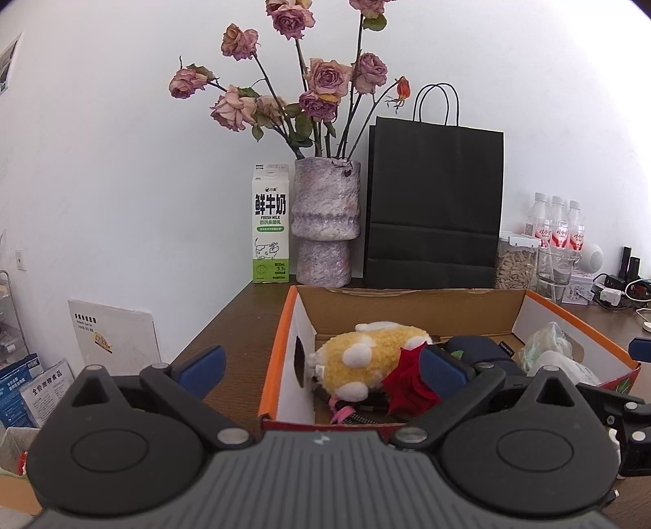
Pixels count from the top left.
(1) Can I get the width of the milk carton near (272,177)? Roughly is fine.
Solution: approx. 3 in
